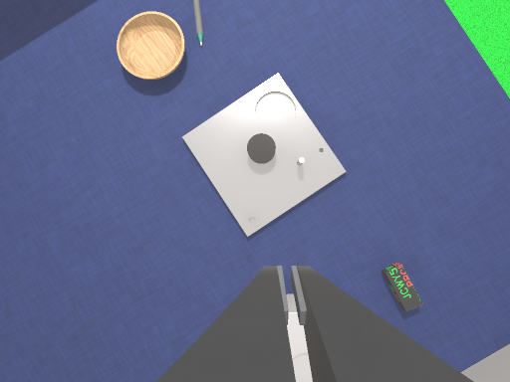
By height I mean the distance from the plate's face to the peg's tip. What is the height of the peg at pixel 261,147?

0.018 meters.

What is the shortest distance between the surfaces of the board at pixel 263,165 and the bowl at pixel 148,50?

0.075 meters.

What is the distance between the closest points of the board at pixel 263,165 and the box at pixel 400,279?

0.129 meters.

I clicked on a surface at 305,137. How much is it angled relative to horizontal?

0°.

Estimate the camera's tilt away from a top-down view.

3°.

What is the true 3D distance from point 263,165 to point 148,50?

0.220 meters.

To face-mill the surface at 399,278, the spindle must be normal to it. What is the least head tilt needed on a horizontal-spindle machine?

90°.

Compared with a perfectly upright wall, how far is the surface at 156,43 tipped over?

90°.

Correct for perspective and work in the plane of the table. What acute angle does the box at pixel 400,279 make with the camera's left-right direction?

63°.

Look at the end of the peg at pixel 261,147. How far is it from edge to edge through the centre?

0.036 meters.

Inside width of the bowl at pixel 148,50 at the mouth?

0.082 meters.

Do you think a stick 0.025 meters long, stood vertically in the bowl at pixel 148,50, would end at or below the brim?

No.

